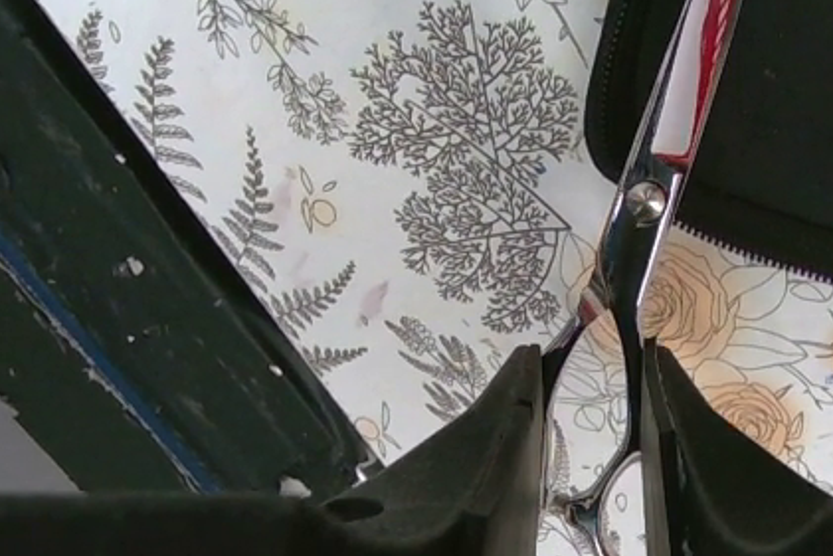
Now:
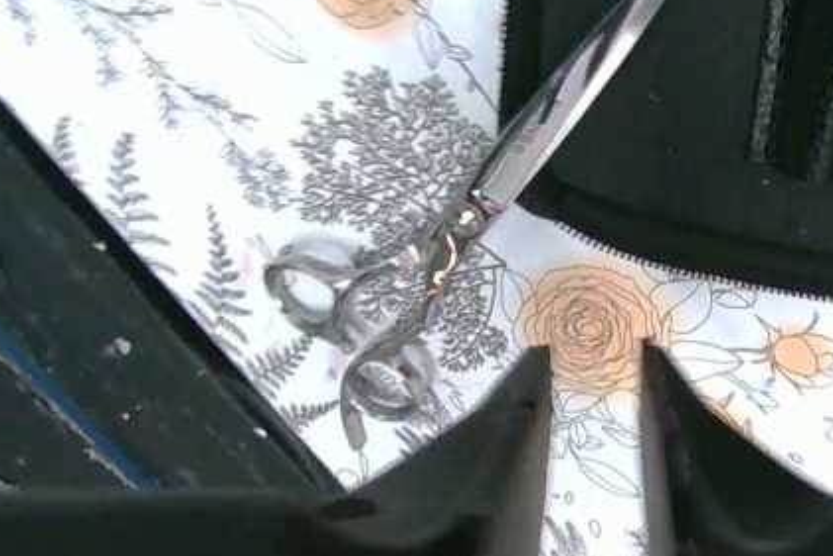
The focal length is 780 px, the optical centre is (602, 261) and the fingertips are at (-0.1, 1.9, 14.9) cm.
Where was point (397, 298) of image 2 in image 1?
[446, 250]
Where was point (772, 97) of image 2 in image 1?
out of view
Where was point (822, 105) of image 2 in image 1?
out of view
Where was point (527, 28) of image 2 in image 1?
out of view
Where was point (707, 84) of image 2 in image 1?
[830, 65]
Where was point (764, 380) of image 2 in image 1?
[826, 376]
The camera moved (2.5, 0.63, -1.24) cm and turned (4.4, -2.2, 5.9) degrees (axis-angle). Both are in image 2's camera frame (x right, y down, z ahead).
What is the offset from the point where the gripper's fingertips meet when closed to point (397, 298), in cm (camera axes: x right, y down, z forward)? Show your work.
In image 1: (446, 250)
Lens distortion: small
With the camera's turn undone = (446, 250) rotated by (-4.4, 2.2, -5.9) degrees = (479, 324)
Disparity in x = 479 - 397 = 82 px
Pixels from centre = 479 - 602 = -123 px
Depth = (focal length · move right - pixels from centre · move ahead) / disparity = (780 · 2.5 - (-123) · (-1.24)) / 82 = (1950 - 152.52) / 82 = 1797.48 / 82 = 21.9 cm
Right of the camera = (x - centre x) · depth / focal length = (397 - 602) · 21.9 / 780 = -5.8 cm
Down from the camera = (y - centre y) · depth / focal length = (298 - 261) · 21.9 / 780 = 1.0 cm
From the fingertips = (right, down, depth) - fingertips = (-5.8, 1.0, 21.9) - (-0.1, 1.9, 14.9) = (-5.7, -0.9, 7.0) cm
Would closing now pinch that exact spot? no
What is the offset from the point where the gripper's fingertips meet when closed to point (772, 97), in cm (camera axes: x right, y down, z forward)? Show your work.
In image 1: out of view, so can't triangulate
Estimated depth ≈ 16.5 cm
Right of the camera = (x - centre x) · depth / focal length = (772 - 602) · 16.5 / 780 = 3.6 cm
Down from the camera = (y - centre y) · depth / focal length = (97 - 261) · 16.5 / 780 = -3.5 cm
From the fingertips = (right, down, depth) - fingertips = (3.6, -3.5, 16.5) - (-0.1, 1.9, 14.9) = (3.7, -5.4, 1.6) cm
Would closing now pinch that exact spot? no
